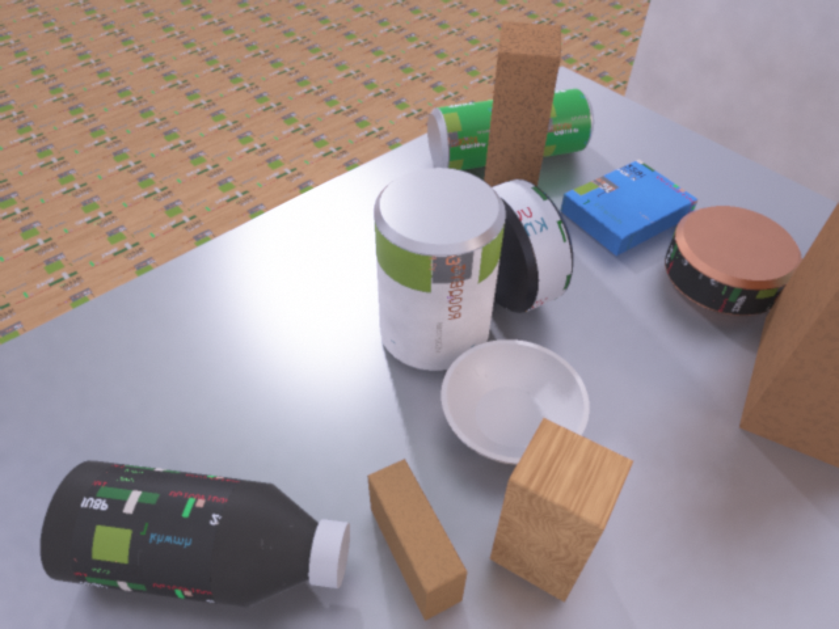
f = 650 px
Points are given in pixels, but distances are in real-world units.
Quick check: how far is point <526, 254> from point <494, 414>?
around 99 mm
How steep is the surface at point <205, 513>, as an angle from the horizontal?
around 0 deg
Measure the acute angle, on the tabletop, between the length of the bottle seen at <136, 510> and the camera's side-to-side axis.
around 8 deg
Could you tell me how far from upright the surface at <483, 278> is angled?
around 0 deg
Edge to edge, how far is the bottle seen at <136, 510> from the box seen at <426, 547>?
around 17 mm
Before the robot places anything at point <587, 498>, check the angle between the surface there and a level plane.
around 0 deg
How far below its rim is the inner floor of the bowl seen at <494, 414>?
around 20 mm
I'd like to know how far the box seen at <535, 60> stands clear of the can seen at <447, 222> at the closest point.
around 63 mm
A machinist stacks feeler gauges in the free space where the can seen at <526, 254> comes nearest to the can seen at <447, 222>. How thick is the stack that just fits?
around 12 mm
